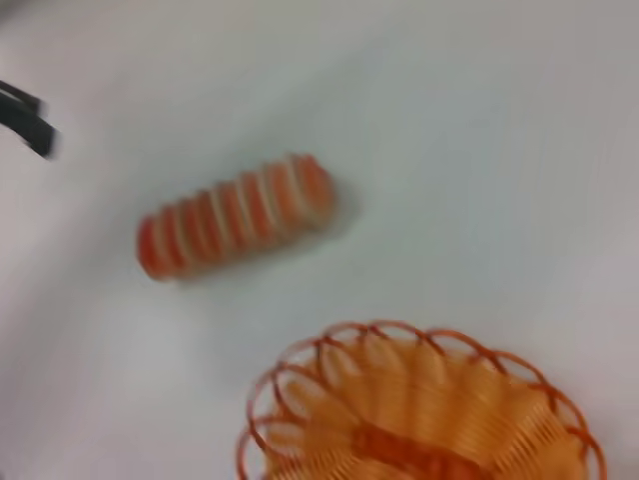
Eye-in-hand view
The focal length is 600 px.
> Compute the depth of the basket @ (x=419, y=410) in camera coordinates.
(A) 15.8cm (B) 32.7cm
(B)
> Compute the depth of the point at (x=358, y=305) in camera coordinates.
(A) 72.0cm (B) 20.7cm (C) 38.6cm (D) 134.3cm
(C)
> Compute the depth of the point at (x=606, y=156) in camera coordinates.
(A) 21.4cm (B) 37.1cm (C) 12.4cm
(B)
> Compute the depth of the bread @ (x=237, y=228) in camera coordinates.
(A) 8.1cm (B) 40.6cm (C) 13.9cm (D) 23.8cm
(B)
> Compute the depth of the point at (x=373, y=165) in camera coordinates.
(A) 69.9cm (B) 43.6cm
(B)
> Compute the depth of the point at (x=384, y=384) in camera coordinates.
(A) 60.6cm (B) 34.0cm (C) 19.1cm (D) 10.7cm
(B)
